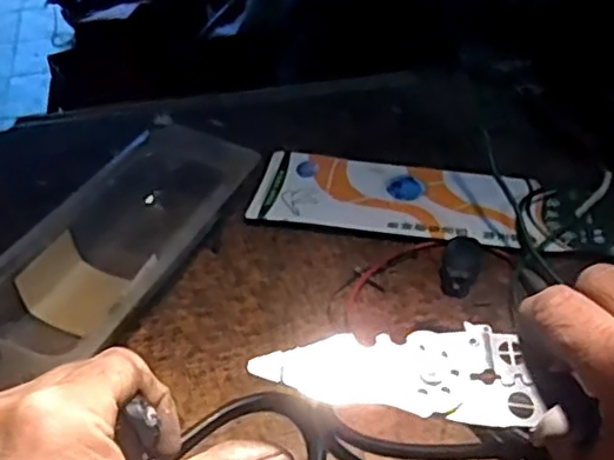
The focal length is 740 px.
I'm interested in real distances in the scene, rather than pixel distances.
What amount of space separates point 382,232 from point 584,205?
141 millimetres

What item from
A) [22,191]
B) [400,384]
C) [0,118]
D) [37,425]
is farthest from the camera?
[0,118]

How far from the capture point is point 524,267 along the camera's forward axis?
0.463m

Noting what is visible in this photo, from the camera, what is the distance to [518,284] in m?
0.458

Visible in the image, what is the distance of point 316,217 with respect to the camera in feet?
1.699

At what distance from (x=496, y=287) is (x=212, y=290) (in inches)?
7.08

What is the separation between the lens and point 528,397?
281mm

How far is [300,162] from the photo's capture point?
1.871 ft

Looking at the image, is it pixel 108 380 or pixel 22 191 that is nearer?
pixel 108 380

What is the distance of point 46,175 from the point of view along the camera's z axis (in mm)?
573

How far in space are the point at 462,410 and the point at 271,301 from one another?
203 mm

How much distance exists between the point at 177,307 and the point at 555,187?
0.937 ft

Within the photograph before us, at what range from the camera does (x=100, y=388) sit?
265 mm

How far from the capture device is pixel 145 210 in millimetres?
530

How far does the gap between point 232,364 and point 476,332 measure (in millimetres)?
171

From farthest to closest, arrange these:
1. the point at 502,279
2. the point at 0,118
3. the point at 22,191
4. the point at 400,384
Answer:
the point at 0,118, the point at 22,191, the point at 502,279, the point at 400,384

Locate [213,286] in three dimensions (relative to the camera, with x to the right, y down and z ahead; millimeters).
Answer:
(-59, 36, 472)

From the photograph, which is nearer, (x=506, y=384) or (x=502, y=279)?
(x=506, y=384)

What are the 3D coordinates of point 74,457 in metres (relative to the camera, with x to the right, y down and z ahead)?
(-0.077, 0.076, 0.247)

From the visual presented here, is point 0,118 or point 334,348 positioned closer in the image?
point 334,348

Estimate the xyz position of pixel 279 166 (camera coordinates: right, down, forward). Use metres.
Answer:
(-0.021, -0.048, 0.569)

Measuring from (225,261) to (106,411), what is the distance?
0.758ft

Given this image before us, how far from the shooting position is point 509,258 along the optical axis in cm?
47.9
